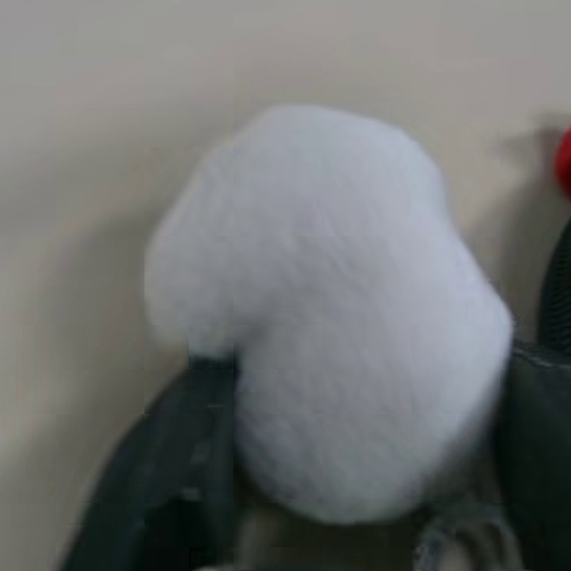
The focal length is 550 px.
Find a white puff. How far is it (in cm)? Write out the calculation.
Location: (309, 254)
Edges: (226, 143), (449, 483)
Size in pixels = √((449 − 226)² + (483 − 143)²) = 407 px
Real size ≈ 6.2 cm
Distance = focal length × real size / size in pixels = 550 × 6.2 / 407 = 8.4 cm
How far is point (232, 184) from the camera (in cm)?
8.1
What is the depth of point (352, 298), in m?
0.076
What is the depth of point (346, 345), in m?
0.076
